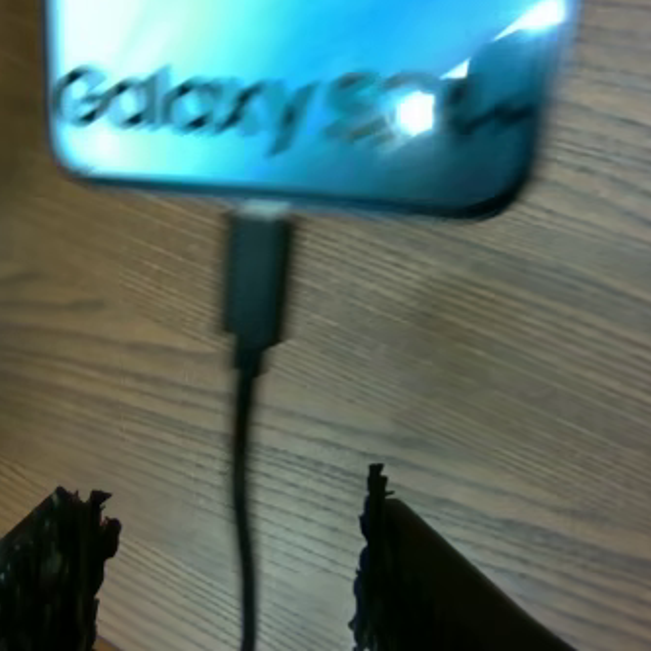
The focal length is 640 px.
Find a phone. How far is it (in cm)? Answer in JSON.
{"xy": [311, 75], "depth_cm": 8.7}
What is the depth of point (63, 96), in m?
0.103
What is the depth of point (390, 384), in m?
0.291
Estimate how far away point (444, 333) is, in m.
0.279
